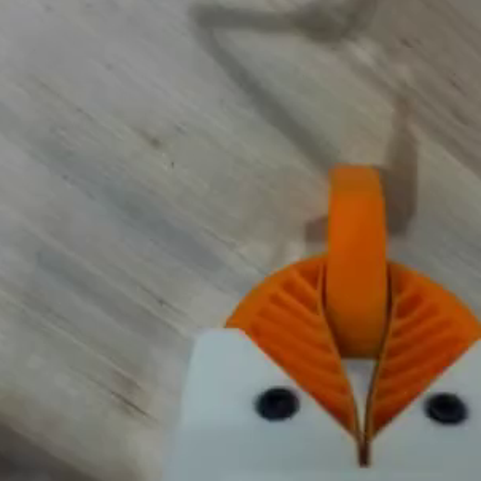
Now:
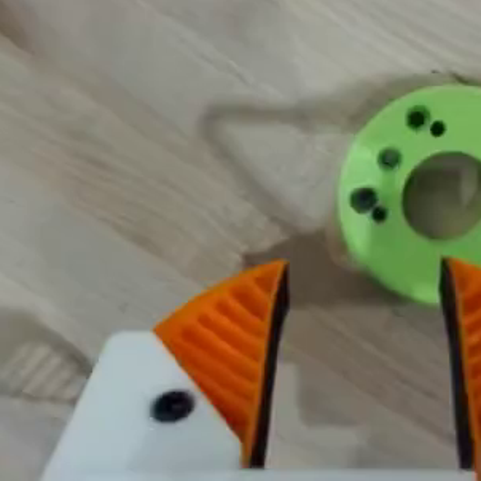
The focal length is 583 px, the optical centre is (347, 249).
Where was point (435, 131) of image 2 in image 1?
out of view
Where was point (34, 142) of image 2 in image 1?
out of view
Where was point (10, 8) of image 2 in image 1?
out of view
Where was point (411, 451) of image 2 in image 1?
[334, 94]
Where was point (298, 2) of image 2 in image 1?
out of view
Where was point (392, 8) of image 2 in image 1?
out of view
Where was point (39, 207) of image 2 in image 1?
out of view
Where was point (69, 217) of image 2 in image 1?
out of view
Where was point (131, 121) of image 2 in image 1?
out of view
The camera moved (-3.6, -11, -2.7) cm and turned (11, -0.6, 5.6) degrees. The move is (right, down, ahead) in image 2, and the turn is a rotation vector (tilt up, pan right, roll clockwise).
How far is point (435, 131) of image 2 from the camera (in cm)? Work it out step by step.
Same point in image 1: out of view, so can't triangulate
Depth by eye ≈ 23.4 cm
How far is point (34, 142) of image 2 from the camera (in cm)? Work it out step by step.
Same point in image 1: out of view, so can't triangulate
Depth by eye ≈ 25.6 cm
